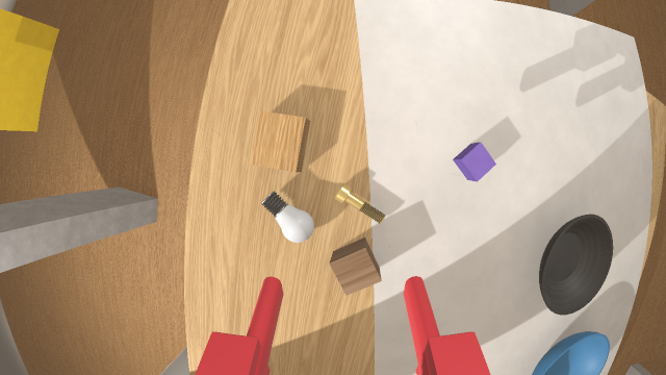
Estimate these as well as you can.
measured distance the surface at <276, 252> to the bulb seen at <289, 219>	2 inches
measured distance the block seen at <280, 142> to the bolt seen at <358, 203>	3 inches
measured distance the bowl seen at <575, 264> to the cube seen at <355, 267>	10 inches
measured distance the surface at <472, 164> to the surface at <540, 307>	8 inches
